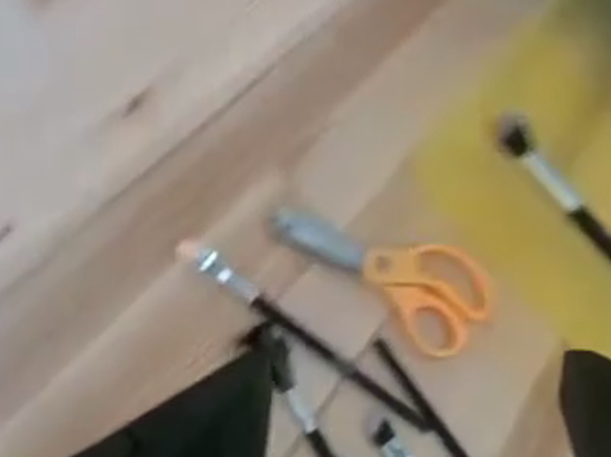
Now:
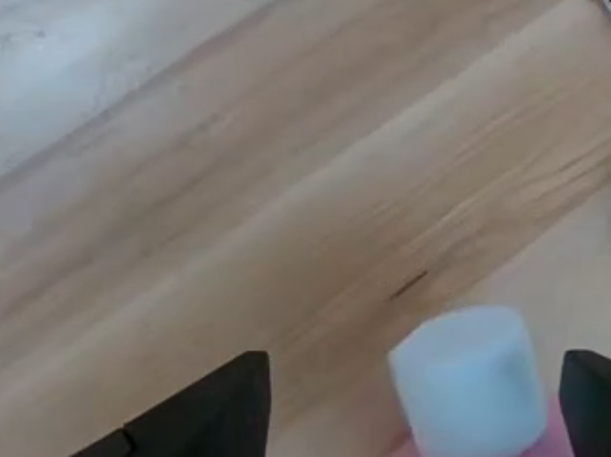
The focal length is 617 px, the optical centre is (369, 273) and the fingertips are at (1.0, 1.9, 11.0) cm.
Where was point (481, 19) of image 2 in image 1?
[117, 292]
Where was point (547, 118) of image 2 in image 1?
[175, 335]
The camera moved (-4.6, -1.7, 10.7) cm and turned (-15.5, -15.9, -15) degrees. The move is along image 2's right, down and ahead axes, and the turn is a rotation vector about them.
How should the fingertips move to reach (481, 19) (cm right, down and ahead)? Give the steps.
Same point in image 1: (117, 292)
Lens distortion: small
With the camera's turn undone = (117, 292) rotated by (15.5, 15.9, 15) degrees = (319, 85)
Shift in x = 319 - 481 = -162 px
Pixels from centre = 319 - 369 = -50 px
Depth = (focal length · move right - pixels from centre · move ahead) / shift = (617 · (-4.6) - (-50) · 10.7) / (-162) = (-2838.2 - (-535)) / (-162) = -2303.2 / (-162) = 14.2 cm
Right of the camera = (x - centre x) · depth / focal length = (481 - 369) · 14.2 / 617 = 2.6 cm
Down from the camera = (y - centre y) · depth / focal length = (19 - 273) · 14.2 / 617 = -5.8 cm
Offset = (right, down, depth) - fingertips = (2.6, -5.8, 14.2) - (1.0, 1.9, 11.0) = (1.6, -7.7, 3.2) cm
Would the fingertips close on that exact spot? no
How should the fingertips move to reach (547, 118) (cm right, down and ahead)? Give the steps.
Same point in image 1: (175, 335)
Lens distortion: small
With the camera's turn undone = (175, 335) rotated by (15.5, 15.9, 15) degrees = (362, 140)
Shift in x = 362 - 547 = -185 px
Pixels from centre = 362 - 369 = -7 px
Depth = (focal length · move right - pixels from centre · move ahead) / shift = (617 · (-4.6) - (-7) · 10.7) / (-185) = (-2838.2 - (-74.9)) / (-185) = -2763.3 / (-185) = 14.9 cm
Right of the camera = (x - centre x) · depth / focal length = (547 - 369) · 14.9 / 617 = 4.3 cm
Down from the camera = (y - centre y) · depth / focal length = (118 - 273) · 14.9 / 617 = -3.7 cm
Offset = (right, down, depth) - fingertips = (4.3, -3.7, 14.9) - (1.0, 1.9, 11.0) = (3.3, -5.6, 3.9) cm
Would the fingertips close on that exact spot? no
